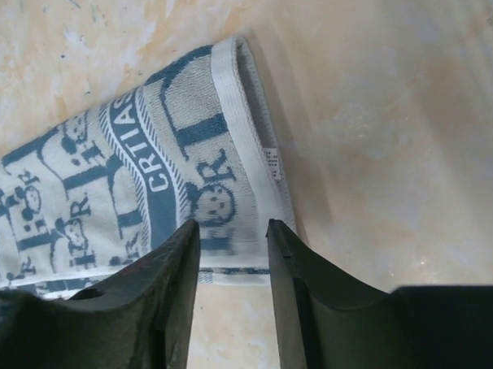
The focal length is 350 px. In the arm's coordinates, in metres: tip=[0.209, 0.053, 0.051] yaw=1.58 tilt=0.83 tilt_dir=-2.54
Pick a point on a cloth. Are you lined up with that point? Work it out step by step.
Cloth: at (152, 162)
Spot straight below the gripper: (266, 208)
Gap right in the image ≈ -0.074 m
Gap up in the image ≈ 0.017 m
Image right, in the arm's axes = (cos(yaw), sin(yaw)) = (cos(1.58), sin(1.58)) = (-0.009, 1.000)
Image up, in the arm's axes = (-sin(yaw), cos(yaw)) = (-1.000, -0.009)
Move = gap right × image right + gap up × image up = -0.074 × (-0.009, 1.000) + 0.017 × (-1.000, -0.009) = (-0.016, -0.074) m
Goal = tip + move = (0.209, 0.053) + (-0.016, -0.074) = (0.193, -0.021) m
Length of the move = √((-0.016)² + (-0.074)²) = 0.076 m
Lined up (within 0.02 m)? 0.076 ≥ 0.02, so no
